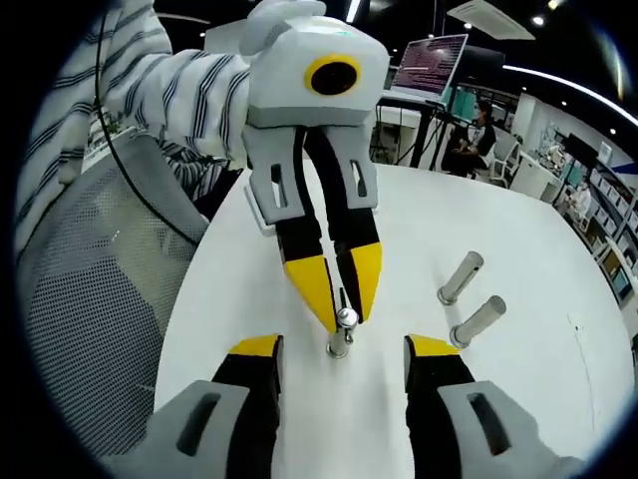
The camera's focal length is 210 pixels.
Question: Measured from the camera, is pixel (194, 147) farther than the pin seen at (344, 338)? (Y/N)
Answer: Y

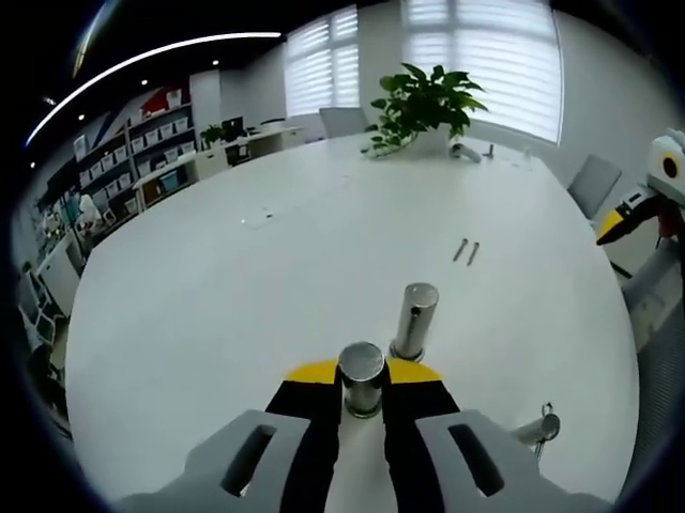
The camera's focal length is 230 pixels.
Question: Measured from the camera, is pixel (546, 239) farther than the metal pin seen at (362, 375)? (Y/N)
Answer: Y

